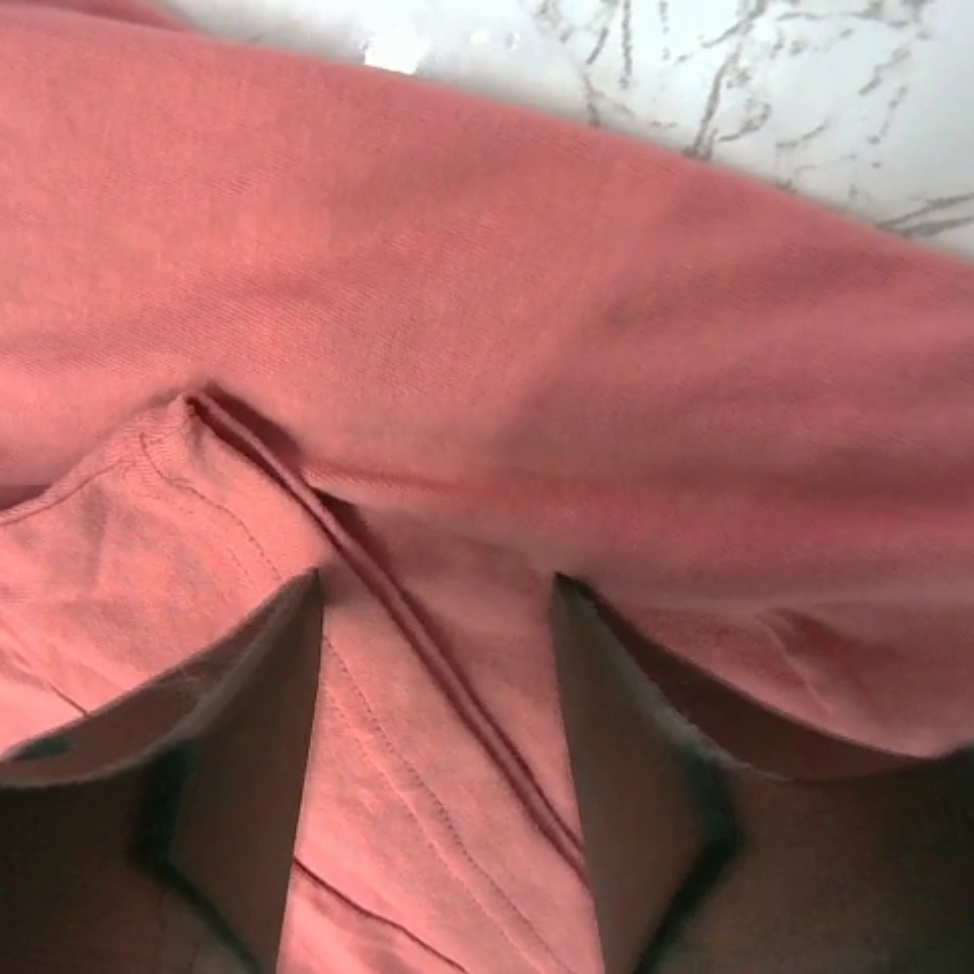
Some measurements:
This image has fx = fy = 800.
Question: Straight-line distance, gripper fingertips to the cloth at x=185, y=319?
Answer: 0.068 m, roughly.

